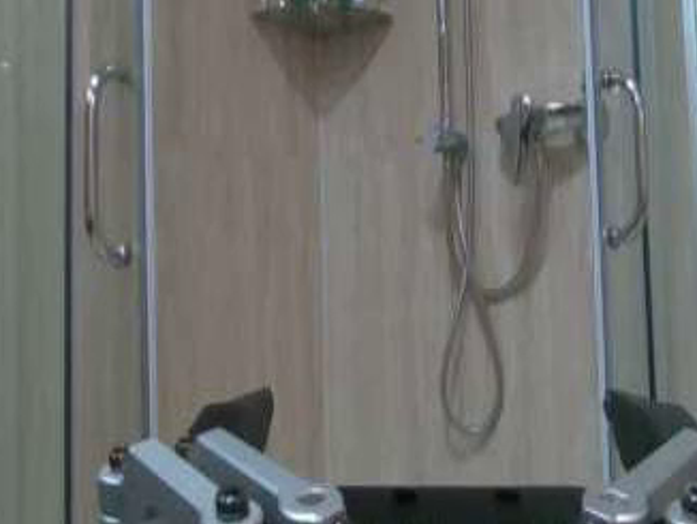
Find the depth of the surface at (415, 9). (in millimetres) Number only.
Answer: 1417
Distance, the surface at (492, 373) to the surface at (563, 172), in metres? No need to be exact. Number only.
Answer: 0.31
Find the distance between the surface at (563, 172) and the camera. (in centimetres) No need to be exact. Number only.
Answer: 123
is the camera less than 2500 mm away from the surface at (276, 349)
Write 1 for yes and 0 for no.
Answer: 1
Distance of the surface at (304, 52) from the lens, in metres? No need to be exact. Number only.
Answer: 1.54
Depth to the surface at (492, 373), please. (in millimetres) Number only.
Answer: 1318
